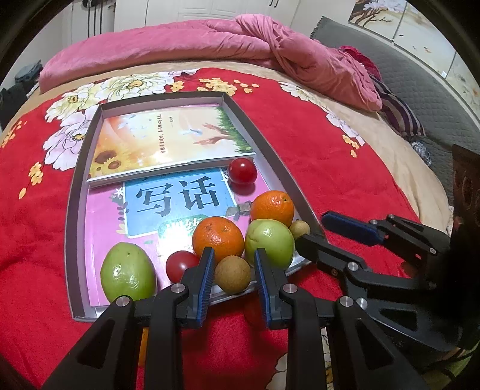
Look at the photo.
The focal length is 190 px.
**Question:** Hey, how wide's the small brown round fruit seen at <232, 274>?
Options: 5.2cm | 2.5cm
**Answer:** 2.5cm

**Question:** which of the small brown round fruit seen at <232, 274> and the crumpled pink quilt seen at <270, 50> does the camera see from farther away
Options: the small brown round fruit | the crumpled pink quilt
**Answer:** the crumpled pink quilt

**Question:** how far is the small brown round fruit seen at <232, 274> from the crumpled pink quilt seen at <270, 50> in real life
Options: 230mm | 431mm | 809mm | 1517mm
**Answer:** 809mm

